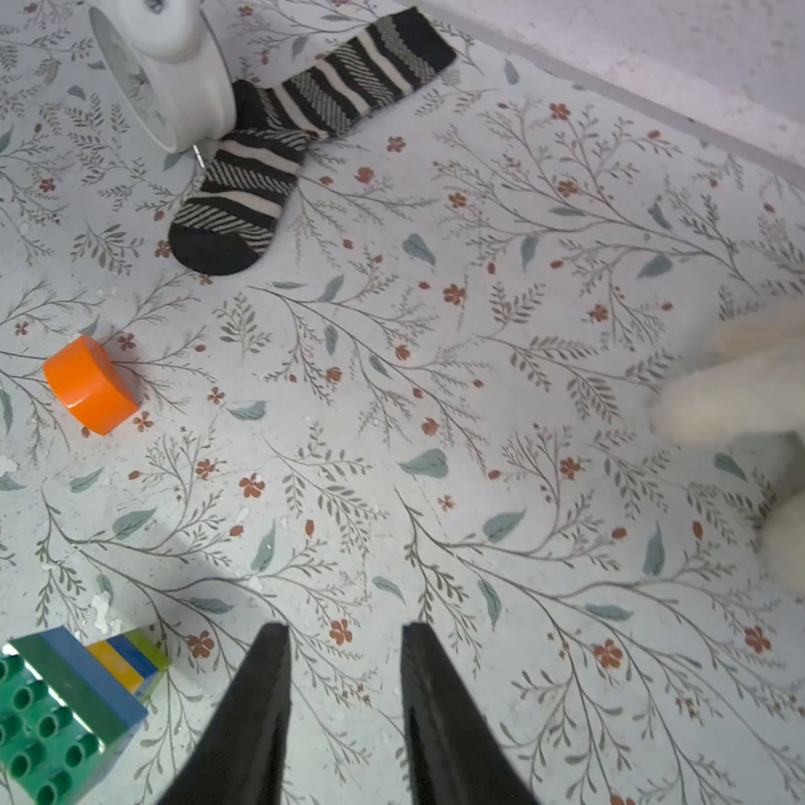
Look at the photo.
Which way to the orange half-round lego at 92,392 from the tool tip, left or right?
The lateral correction needed for the orange half-round lego at 92,392 is to the left.
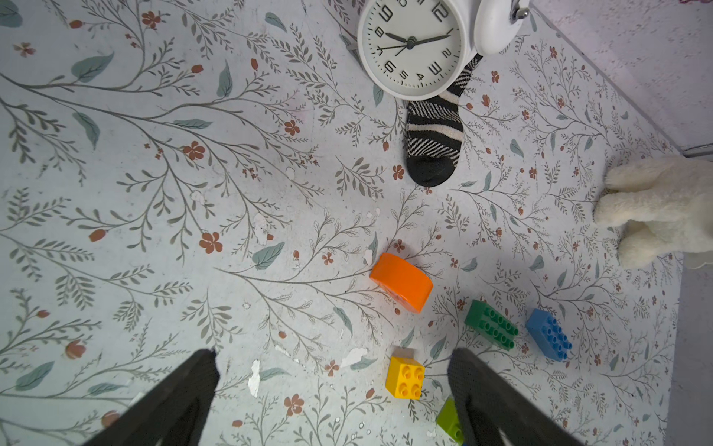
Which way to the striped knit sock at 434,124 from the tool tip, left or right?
The lateral correction needed for the striped knit sock at 434,124 is to the right.
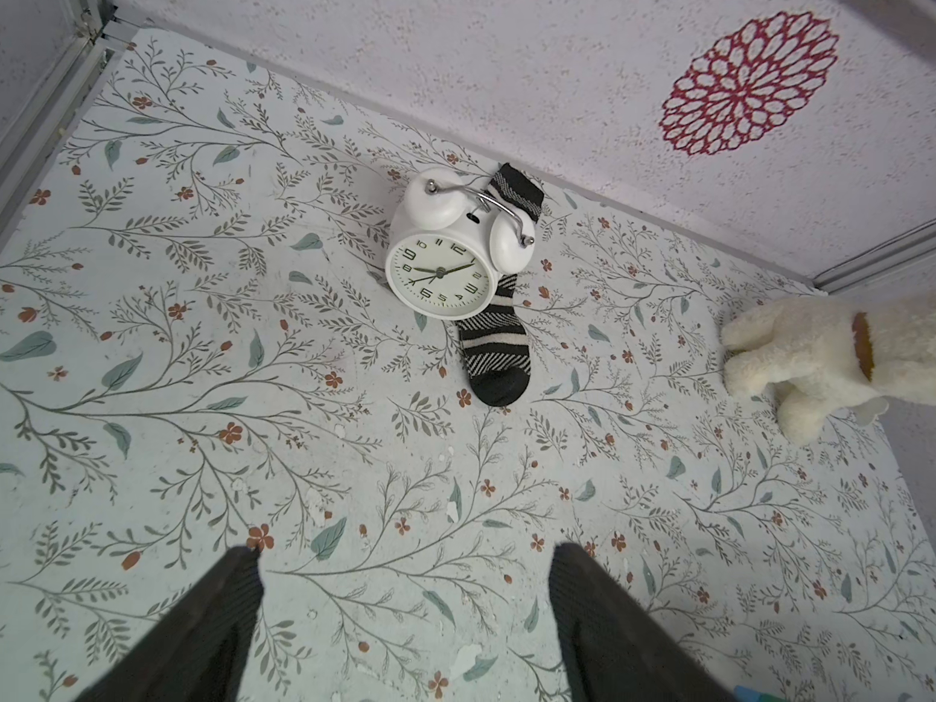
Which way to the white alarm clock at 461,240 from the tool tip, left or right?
The lateral correction needed for the white alarm clock at 461,240 is to the right.
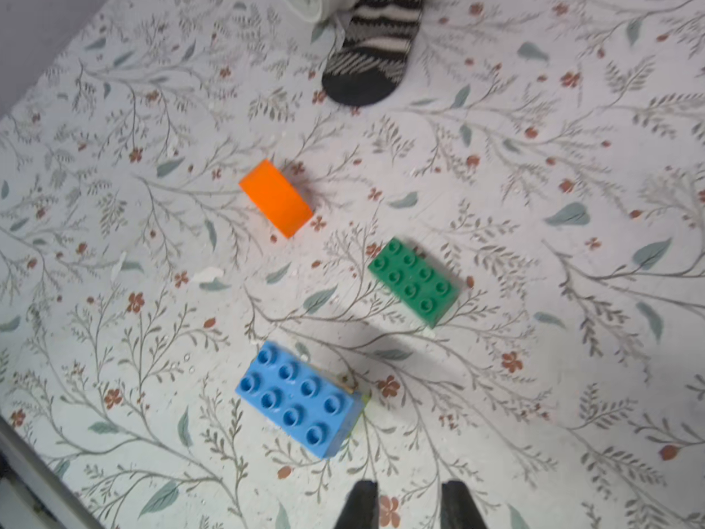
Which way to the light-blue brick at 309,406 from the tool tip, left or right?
The lateral correction needed for the light-blue brick at 309,406 is to the left.
